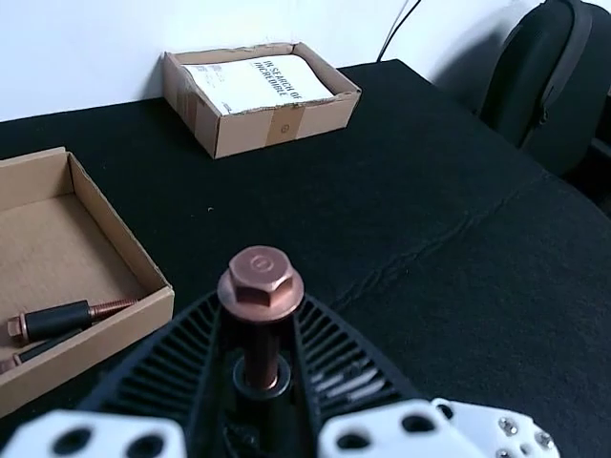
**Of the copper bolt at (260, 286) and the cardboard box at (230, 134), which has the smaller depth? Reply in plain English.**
The closer one is the copper bolt.

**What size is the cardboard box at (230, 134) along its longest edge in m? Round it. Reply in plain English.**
It measures roughly 0.20 m.

